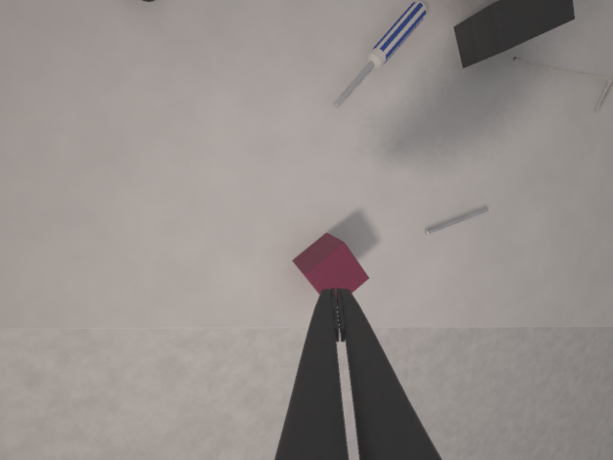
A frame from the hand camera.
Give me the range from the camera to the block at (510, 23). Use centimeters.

Roughly 25 centimeters.

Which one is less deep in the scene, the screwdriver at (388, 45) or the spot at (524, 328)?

the screwdriver at (388, 45)

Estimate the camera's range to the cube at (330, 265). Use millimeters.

About 242 millimeters from the camera.

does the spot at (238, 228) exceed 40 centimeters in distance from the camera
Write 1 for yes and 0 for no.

0

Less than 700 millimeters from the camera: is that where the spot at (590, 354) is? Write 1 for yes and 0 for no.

0

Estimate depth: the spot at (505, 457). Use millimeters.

Roughly 1622 millimeters from the viewpoint.

